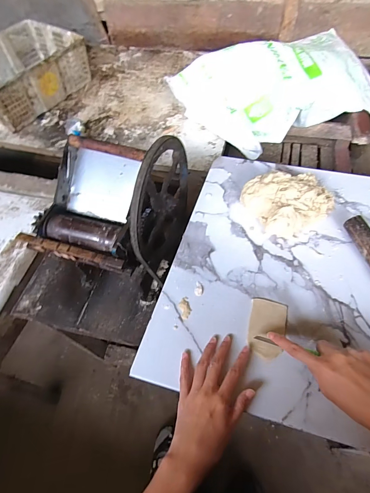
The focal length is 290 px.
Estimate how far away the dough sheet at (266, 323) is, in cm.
44.9
